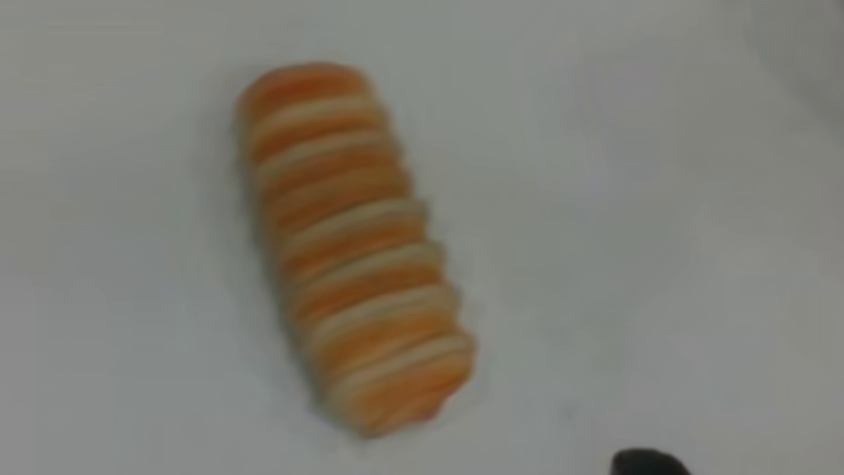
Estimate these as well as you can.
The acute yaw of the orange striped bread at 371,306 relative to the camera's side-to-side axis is 71°.
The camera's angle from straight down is 26°.
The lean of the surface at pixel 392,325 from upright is 83°.
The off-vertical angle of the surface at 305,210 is 64°.
